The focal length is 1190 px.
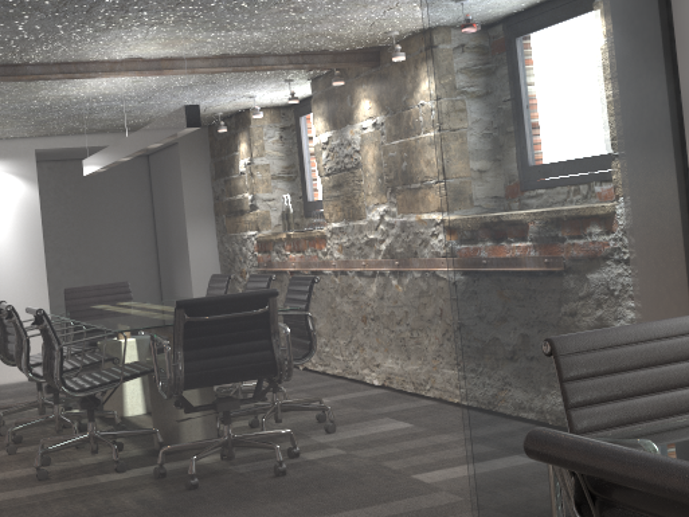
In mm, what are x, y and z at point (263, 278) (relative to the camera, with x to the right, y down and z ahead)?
(-253, 62, 3803)

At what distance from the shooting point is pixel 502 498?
407 cm

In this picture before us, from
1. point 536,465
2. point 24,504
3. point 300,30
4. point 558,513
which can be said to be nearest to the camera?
point 558,513

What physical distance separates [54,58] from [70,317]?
772 millimetres

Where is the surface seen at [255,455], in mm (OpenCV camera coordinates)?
(-274, 615, 3793)

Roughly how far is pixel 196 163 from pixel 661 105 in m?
1.75

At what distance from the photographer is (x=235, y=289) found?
12.4 ft

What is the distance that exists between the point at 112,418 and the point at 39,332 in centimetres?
34

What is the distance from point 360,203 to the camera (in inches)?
154

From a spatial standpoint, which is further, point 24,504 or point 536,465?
point 536,465

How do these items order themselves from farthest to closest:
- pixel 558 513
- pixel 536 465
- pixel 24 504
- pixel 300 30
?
pixel 536 465 > pixel 300 30 > pixel 24 504 > pixel 558 513

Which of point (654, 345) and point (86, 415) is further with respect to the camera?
point (86, 415)

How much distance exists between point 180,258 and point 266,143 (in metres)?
0.46

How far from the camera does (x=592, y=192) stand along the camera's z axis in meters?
4.21

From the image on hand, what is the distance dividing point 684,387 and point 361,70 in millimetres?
1898

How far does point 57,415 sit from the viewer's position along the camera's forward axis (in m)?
3.58

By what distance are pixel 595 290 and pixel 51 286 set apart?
1.86 metres

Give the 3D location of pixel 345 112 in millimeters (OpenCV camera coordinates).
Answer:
(5, -482, 3906)

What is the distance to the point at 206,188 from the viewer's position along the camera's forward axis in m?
3.74

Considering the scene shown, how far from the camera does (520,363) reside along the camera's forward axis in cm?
410

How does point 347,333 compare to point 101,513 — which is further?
point 347,333

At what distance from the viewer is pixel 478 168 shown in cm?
405

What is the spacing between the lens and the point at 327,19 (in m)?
3.89
